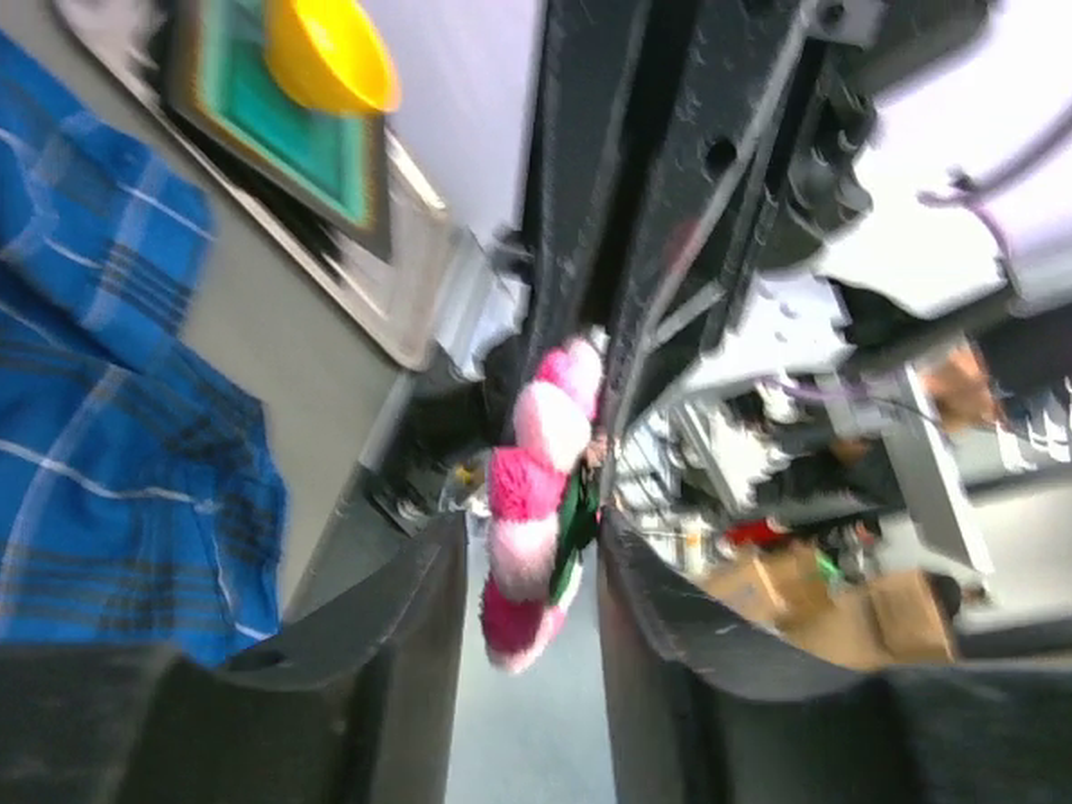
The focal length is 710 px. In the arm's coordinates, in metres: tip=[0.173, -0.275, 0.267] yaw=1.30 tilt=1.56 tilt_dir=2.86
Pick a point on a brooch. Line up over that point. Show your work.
Brooch: pixel (532, 496)
Going straight down, the gripper lands at: (527, 524)
Error right in the image ≈ -0.023 m
Error up in the image ≈ -0.013 m, ignoring height (the point only appears above the landing spot because of the viewpoint)
Image right, in the arm's axes = (cos(yaw), sin(yaw)) = (cos(1.30), sin(1.30)) = (0.267, 0.964)
Image up, in the arm's axes = (-sin(yaw), cos(yaw)) = (-0.964, 0.267)
Move = error right × image right + error up × image up = -0.023 × (0.267, 0.964) + (-0.013) × (-0.964, 0.267) = (0.006, -0.026) m
Target = tip + move = (0.173, -0.275) + (0.006, -0.026) = (0.179, -0.301) m
Distance to move = √(0.006² + (-0.026)²) = 0.027 m
Lined up to begin with (within 0.02 m)? 0.027 ≥ 0.02, so no
